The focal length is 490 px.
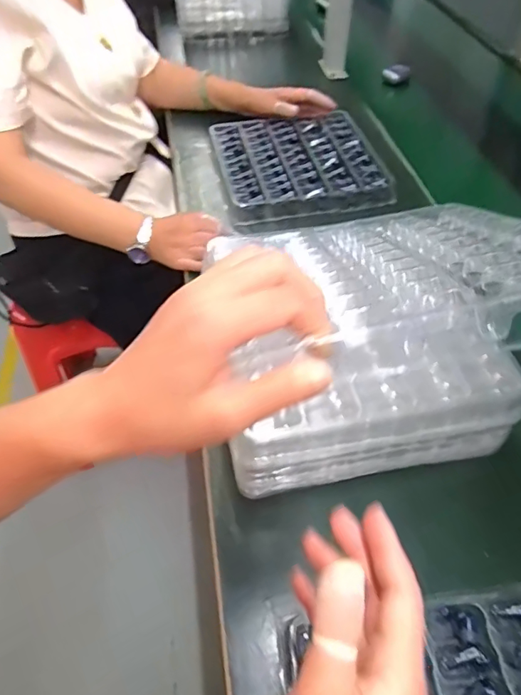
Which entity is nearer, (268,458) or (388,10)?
(268,458)

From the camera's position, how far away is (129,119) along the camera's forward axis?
2.613 feet

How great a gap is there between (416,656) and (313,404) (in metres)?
0.217

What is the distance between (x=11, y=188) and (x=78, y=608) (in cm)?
109.7

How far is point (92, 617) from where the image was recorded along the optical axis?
1254 millimetres

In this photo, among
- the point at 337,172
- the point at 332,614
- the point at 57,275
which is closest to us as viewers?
the point at 332,614

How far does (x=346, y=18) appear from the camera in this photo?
39.94 inches

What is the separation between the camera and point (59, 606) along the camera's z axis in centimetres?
128.1

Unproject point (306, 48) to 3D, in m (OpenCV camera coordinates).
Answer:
(0.113, -0.735, 1.200)

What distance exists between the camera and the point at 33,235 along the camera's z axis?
82.9 cm

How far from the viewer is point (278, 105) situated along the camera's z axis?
33.75 inches

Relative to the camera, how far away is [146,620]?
120.6 centimetres

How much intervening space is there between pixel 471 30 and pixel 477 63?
0.095 metres

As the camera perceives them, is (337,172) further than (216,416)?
Yes

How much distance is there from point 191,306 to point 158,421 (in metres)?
0.058

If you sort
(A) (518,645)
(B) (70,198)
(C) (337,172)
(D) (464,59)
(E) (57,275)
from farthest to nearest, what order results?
1. (D) (464,59)
2. (E) (57,275)
3. (C) (337,172)
4. (B) (70,198)
5. (A) (518,645)

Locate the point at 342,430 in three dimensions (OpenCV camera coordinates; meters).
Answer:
(0.067, 0.068, 0.400)

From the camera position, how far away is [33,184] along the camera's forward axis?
2.145 ft

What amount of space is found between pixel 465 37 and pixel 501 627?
5.538 feet

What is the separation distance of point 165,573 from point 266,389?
3.932 feet

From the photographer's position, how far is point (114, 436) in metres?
0.252

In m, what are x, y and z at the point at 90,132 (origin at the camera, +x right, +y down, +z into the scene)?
(-0.263, -0.332, 0.754)

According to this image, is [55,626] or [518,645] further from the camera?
[55,626]
